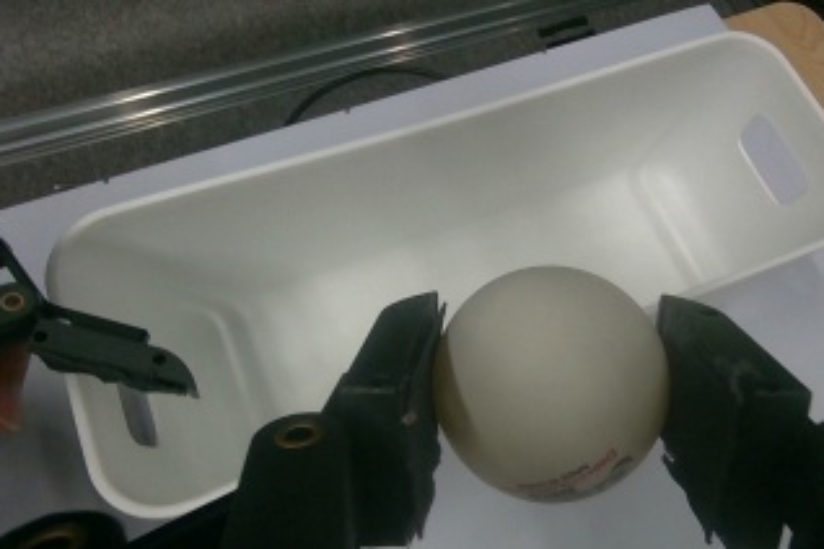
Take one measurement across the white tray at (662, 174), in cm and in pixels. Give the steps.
Physical span ≈ 27.4 cm
Edges: (70, 391), (802, 87)
Span in pixels = sqrt((802 - 70)^2 + (391 - 87)^2) = 793 px
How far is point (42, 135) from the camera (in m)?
1.026
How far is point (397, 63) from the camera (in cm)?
119.1
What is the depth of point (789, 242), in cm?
24.9
